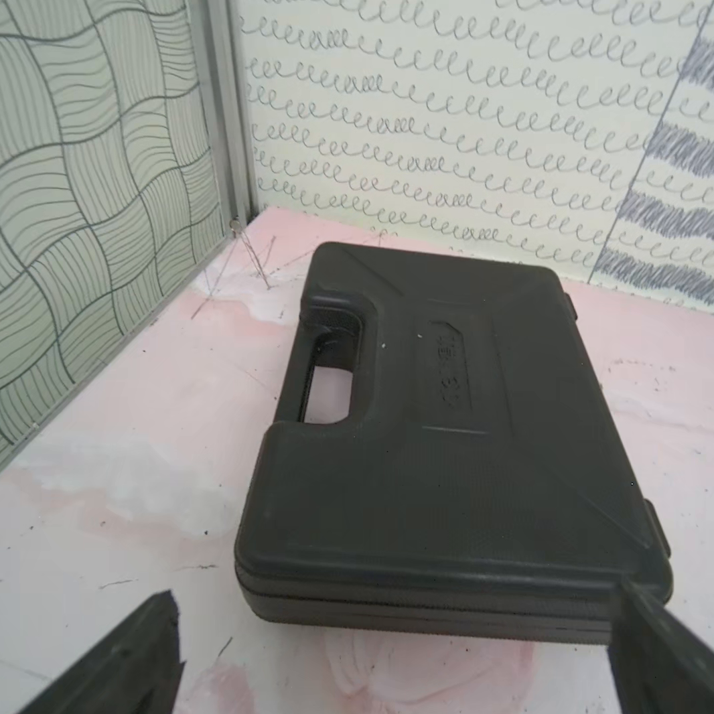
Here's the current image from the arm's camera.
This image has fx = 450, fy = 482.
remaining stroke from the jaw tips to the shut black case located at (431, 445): 11.3 cm.
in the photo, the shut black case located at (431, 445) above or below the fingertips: Above.
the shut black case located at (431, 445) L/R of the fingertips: Right.
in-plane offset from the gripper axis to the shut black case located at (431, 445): 1.7 cm right, 4.2 cm down.
